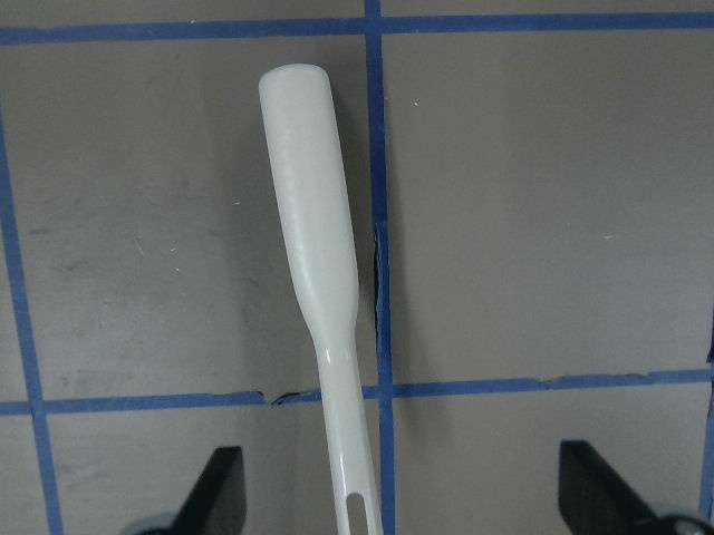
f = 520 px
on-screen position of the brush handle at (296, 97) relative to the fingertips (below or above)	Above.
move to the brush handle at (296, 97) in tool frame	Left by 4.6 centimeters, up by 13.6 centimeters, forward by 12.5 centimeters.
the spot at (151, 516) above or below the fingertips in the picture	Below.
